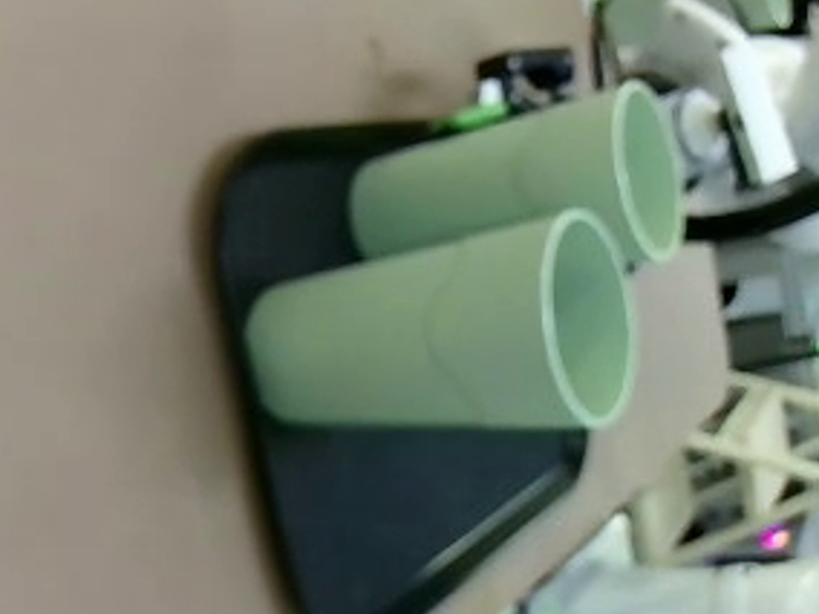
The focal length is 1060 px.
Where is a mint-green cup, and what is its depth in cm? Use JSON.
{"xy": [500, 330], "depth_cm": 39.0}
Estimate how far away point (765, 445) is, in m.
2.109
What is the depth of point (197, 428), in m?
0.447
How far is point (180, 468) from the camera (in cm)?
43.6
